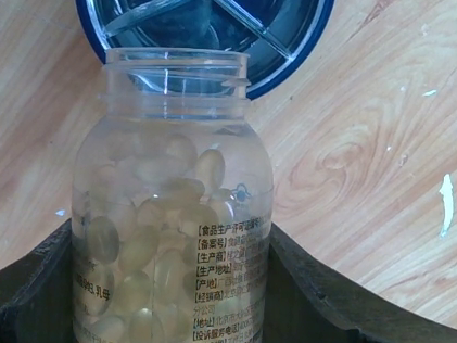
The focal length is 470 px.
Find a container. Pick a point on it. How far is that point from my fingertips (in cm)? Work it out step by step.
Where the fingertips would meet: at (171, 226), depth ≈ 14.9 cm
Container: at (172, 199), depth ≈ 9.7 cm
Ahead = object depth - fingertip depth = 9.7 - 14.9 = -5.2 cm
Right of the fingertips ≈ 0.1 cm
Down from the fingertips ≈ -1.2 cm
Distance = sqrt(ahead^2 + right^2 + down^2) = sqrt((-5.2)^2 + 0.1^2 + (-1.2)^2) = 5.3 cm
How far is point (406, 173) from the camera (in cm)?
18.8
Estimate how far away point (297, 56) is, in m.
0.142
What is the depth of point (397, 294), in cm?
22.5
